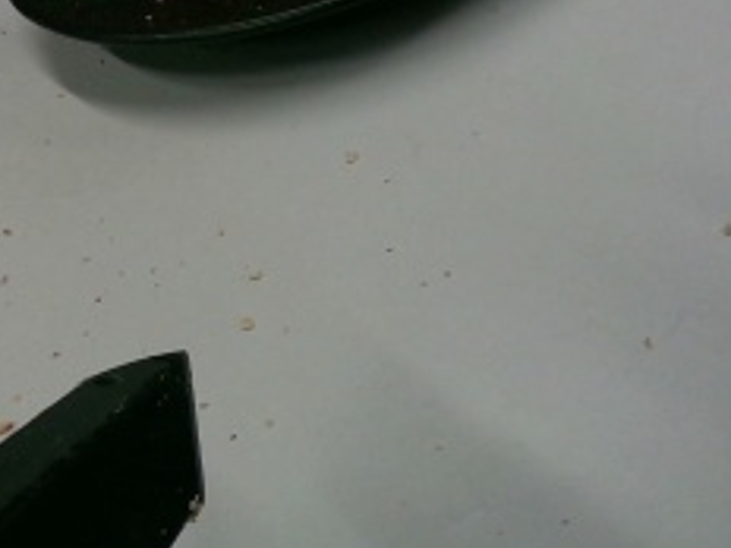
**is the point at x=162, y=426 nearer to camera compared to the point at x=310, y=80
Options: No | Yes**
Yes

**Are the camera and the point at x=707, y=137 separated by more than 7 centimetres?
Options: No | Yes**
Yes

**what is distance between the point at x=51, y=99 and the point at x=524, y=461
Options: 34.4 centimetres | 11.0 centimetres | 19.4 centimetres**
19.4 centimetres

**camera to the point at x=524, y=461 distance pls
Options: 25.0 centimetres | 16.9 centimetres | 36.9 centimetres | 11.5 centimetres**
11.5 centimetres

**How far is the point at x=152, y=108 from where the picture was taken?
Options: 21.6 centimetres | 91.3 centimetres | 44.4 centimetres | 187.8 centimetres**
21.6 centimetres

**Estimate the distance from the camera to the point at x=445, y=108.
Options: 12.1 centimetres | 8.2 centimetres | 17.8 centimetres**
17.8 centimetres

